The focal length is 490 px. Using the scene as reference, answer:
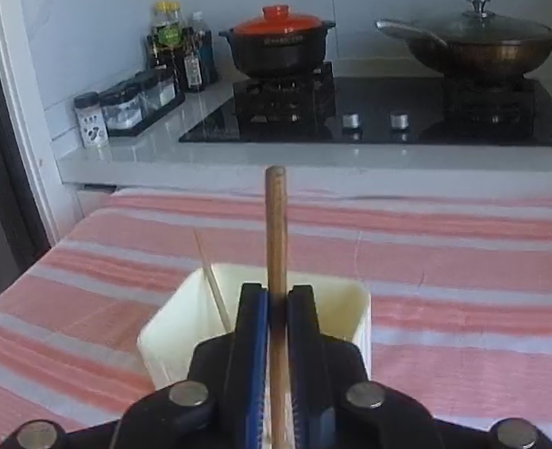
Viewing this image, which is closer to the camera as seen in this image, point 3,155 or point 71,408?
point 71,408

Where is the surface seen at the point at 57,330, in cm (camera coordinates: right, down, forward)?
(-27.0, 13.8, 55.8)

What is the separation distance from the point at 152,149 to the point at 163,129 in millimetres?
105

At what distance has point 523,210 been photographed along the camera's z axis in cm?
66.1

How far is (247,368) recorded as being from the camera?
8.6 cm

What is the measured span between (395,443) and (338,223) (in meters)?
0.65

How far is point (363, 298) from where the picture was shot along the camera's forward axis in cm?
38.3

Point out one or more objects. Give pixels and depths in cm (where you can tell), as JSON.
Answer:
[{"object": "red-lidded pot", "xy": [279, 41], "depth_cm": 92.0}, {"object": "holder", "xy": [345, 310]}, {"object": "wok", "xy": [469, 41], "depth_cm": 74.8}]

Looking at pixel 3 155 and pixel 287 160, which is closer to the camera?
pixel 287 160

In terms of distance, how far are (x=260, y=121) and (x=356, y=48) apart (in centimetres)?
41.7

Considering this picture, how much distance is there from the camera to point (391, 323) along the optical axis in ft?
1.70

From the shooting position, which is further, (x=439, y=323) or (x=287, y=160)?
(x=287, y=160)

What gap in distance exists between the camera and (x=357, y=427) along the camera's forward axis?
0.07 metres

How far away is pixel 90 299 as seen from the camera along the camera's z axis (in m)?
0.61

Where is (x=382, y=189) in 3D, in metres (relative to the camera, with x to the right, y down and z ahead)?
(0.166, -0.053, 0.749)

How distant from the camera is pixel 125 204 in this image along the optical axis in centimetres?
83.8

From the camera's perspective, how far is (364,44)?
3.911 feet

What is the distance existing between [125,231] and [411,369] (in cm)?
50.1
